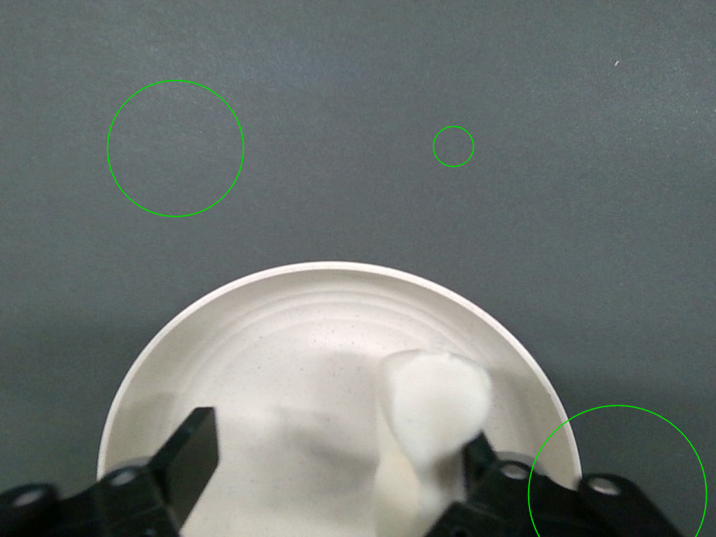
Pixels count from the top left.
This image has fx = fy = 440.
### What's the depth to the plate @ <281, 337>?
7.6 inches

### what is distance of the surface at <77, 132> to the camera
7.8 inches

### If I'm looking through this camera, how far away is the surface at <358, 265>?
6.7 inches

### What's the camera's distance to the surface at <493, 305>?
7.6 inches

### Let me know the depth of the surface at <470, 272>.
7.6 inches

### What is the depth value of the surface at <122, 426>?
7.2 inches

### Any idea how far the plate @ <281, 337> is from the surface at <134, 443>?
3.1 inches

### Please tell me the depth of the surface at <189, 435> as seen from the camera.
5.1 inches

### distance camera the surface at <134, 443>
7.4 inches

